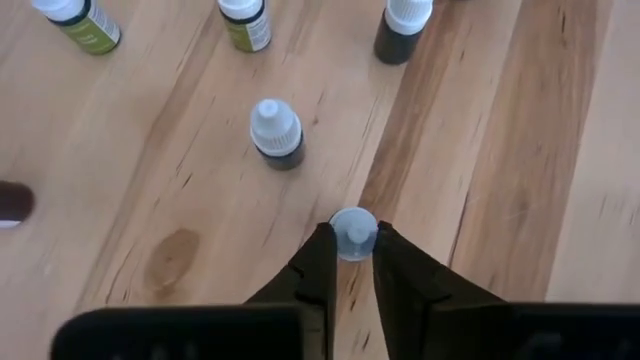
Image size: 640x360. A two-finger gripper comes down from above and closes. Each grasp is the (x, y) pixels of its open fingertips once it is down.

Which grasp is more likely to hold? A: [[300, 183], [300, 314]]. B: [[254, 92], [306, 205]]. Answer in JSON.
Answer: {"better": "B", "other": "misses"}

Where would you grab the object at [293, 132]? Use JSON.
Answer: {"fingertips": [[247, 118], [317, 171]]}

